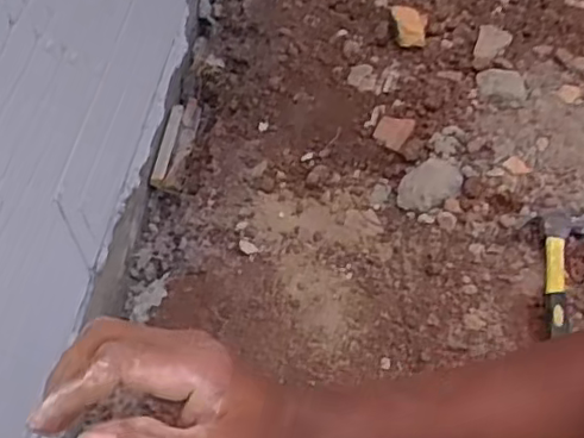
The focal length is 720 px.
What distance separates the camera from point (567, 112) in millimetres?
983

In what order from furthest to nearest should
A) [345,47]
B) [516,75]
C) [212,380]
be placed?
[345,47], [516,75], [212,380]

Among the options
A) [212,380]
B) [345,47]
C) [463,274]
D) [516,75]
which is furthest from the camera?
[345,47]

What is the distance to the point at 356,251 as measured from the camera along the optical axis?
0.925 meters

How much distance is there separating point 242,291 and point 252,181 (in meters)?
0.182

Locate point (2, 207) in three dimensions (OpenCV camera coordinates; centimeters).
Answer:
(-27.2, -1.1, 67.6)

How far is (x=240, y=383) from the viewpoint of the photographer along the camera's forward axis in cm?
33.3

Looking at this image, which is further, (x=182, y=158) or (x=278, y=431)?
(x=182, y=158)

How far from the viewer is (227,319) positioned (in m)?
0.914

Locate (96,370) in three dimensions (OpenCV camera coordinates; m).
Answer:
(-0.086, 0.067, 0.316)

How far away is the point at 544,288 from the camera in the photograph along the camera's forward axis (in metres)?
0.857

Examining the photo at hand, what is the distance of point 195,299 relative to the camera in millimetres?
951

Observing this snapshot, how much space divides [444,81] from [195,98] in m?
0.483

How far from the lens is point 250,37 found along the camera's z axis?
1218mm

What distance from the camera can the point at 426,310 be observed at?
877 millimetres

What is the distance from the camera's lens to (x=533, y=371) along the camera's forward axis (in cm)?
41.9

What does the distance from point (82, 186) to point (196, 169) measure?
12.67 inches

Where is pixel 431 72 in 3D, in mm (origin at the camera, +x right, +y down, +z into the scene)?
(199, -210, 1042)

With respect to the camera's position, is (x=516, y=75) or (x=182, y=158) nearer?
(x=516, y=75)

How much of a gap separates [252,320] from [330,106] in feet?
1.130

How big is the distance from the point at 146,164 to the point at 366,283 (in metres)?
0.425

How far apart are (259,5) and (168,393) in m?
1.019

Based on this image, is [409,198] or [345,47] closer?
[409,198]
